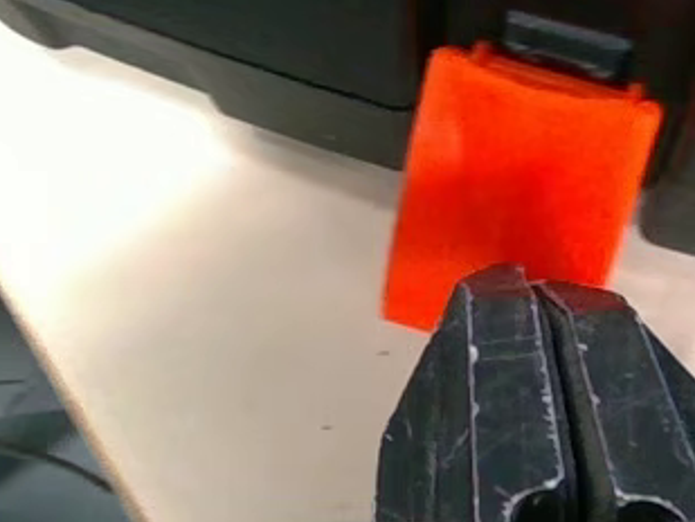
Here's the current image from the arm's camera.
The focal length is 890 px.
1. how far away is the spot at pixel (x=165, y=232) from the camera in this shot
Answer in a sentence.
The spot at pixel (x=165, y=232) sits about 158 mm away.
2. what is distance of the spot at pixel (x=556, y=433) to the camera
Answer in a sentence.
Its depth is about 65 mm.
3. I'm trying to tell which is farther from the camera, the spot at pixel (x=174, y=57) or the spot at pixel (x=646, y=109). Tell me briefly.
Farther: the spot at pixel (x=174, y=57)
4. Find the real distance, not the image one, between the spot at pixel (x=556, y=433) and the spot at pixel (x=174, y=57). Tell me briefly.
Close to 94 mm.
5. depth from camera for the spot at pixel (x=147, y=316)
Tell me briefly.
Approximately 152 mm.
